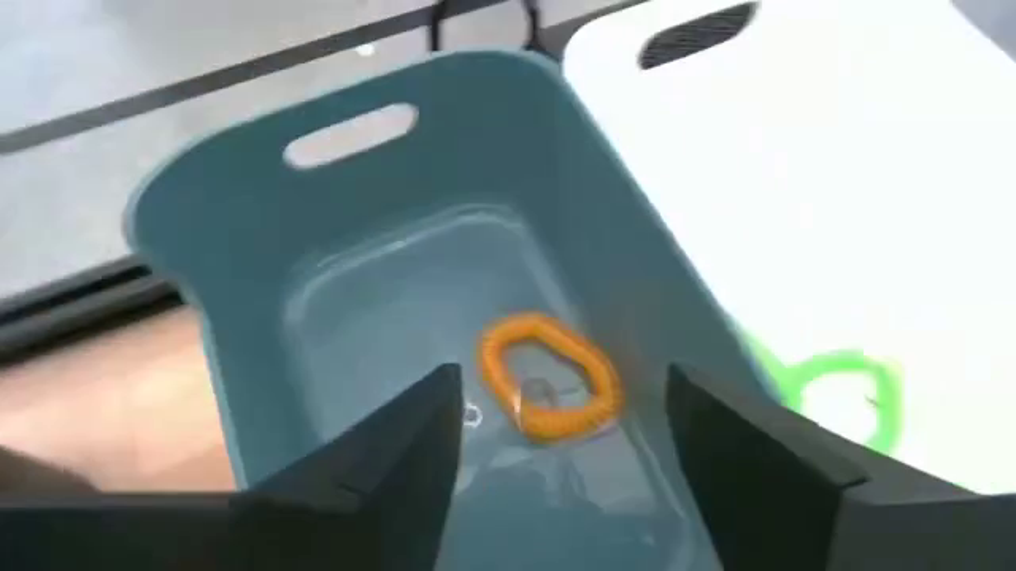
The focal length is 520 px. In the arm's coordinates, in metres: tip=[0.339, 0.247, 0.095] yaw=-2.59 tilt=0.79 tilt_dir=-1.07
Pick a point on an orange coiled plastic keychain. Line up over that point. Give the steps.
Orange coiled plastic keychain: at (546, 376)
Going straight down, the gripper lands at: (528, 446)
Gap right in the image: about 0.008 m
Gap up in the image: about 0.027 m
Image right, in the arm's axes = (cos(yaw), sin(yaw)) = (cos(-2.59), sin(-2.59)) = (-0.852, -0.524)
Image up, in the arm's axes = (-sin(yaw), cos(yaw)) = (0.524, -0.852)
Move = gap right * image right + gap up * image up = 0.008 * (-0.852, -0.524) + 0.027 * (0.524, -0.852) = (0.007, -0.027) m
Goal = tip + move = (0.339, 0.247) + (0.007, -0.027) = (0.346, 0.220) m
Distance to move = sqrt(0.007^2 + (-0.027)^2) = 0.028 m
Lined up before moving (within 0.02 m)? 0.028 >= 0.02, so no
